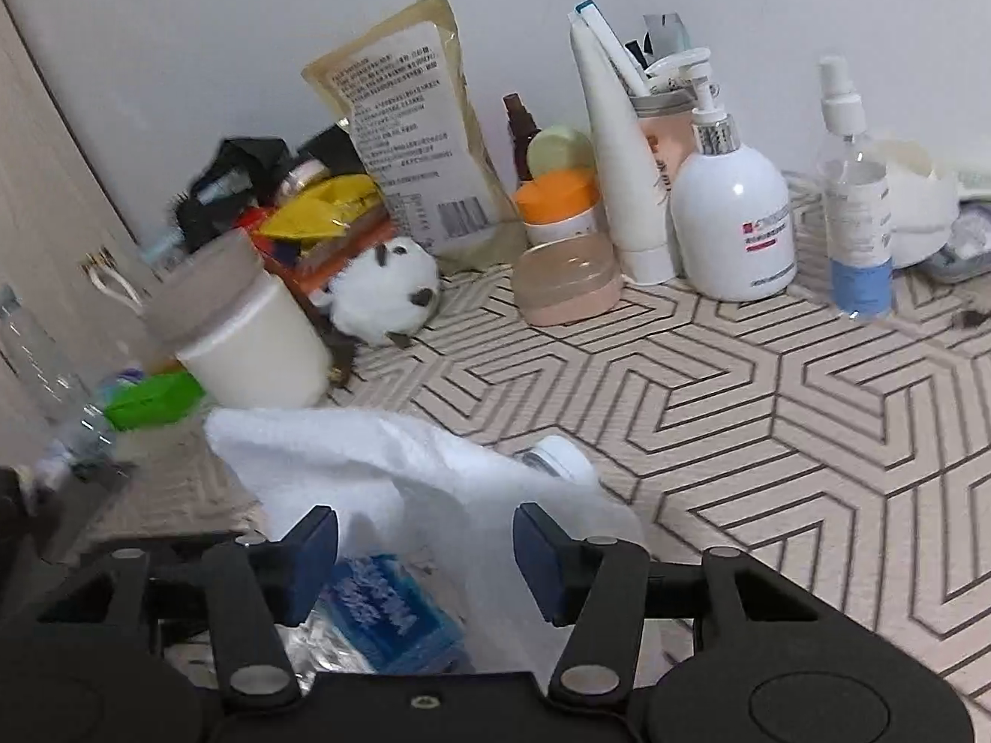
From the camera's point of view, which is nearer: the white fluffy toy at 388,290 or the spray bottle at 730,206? The spray bottle
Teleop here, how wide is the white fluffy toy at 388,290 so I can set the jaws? 0.088 m
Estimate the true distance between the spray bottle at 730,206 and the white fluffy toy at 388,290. 0.244 m
